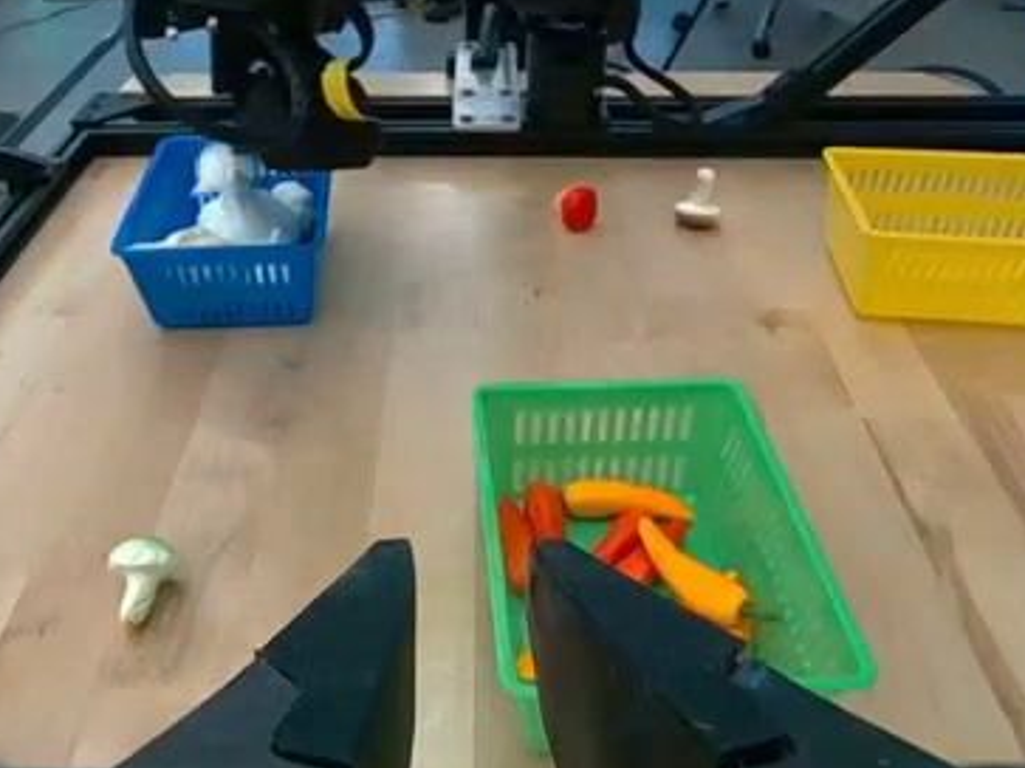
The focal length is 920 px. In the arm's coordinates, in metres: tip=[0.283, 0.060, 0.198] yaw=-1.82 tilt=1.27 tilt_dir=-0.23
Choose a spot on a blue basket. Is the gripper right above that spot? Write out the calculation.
Blue basket: at (216, 286)
Going straight down, the gripper lands: below the image
Gap right in the image: about -0.114 m
Gap up in the image: about 0.372 m
Image right, in the arm's axes = (cos(yaw), sin(yaw)) = (cos(-1.82), sin(-1.82)) = (-0.247, -0.969)
Image up, in the arm's axes = (-sin(yaw), cos(yaw)) = (0.969, -0.247)
Move = gap right * image right + gap up * image up = -0.114 * (-0.247, -0.969) + 0.372 * (0.969, -0.247) = (0.389, 0.019) m
Goal = tip + move = (0.283, 0.060) + (0.389, 0.019) = (0.672, 0.079) m
Distance to move = sqrt(0.389^2 + 0.019^2) = 0.389 m
Lined up (within 0.02 m)? 0.389 >= 0.02, so no
